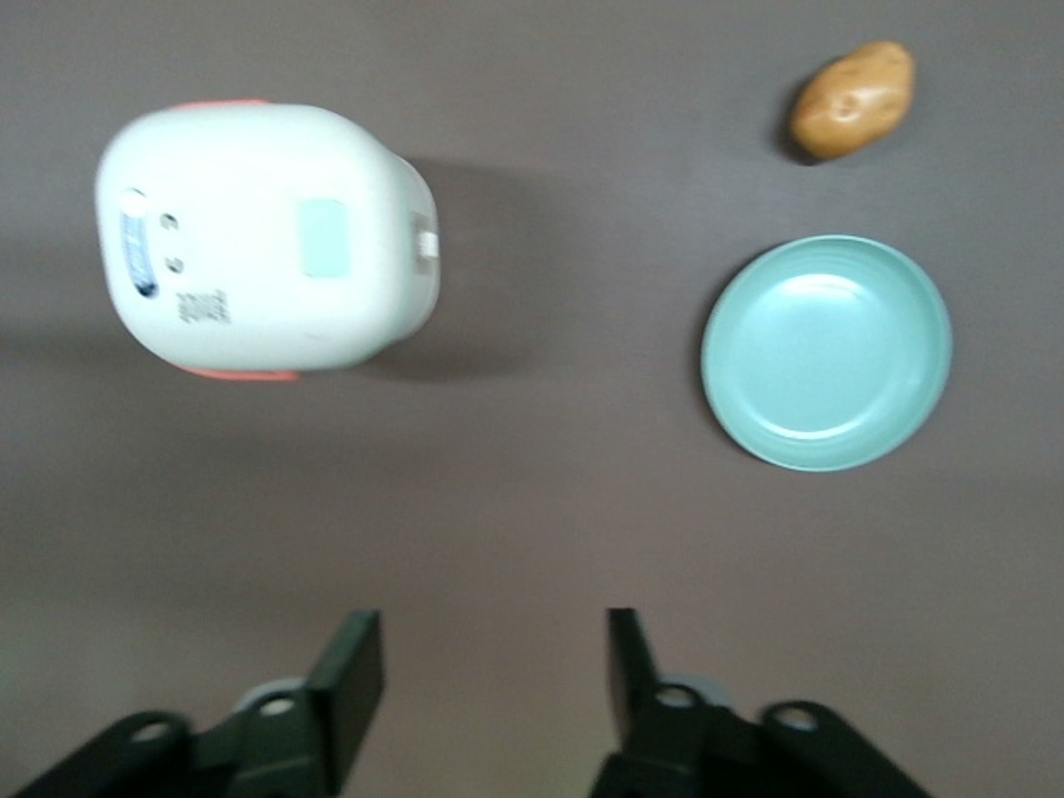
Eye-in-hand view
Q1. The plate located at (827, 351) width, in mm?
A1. 206 millimeters.

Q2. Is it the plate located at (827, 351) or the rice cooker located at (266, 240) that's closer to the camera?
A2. The rice cooker.

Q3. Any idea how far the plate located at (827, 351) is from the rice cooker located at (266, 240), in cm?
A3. 44.0 centimeters.

